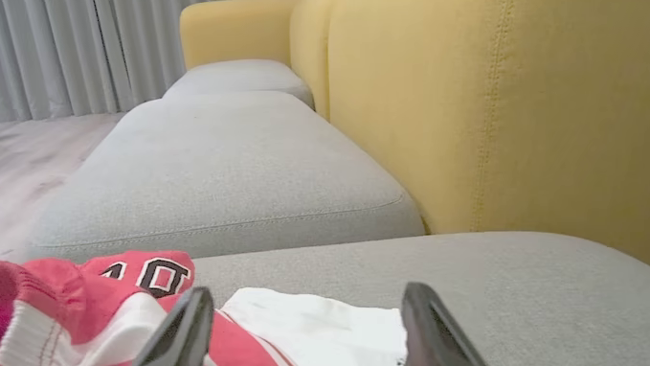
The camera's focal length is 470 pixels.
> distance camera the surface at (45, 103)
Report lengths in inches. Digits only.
136.7
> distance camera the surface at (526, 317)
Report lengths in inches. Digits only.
12.9
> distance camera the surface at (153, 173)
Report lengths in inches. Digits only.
28.9
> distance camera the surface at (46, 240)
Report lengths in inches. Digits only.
23.2
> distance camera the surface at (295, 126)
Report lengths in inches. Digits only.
41.0
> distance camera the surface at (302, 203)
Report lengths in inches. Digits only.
25.7
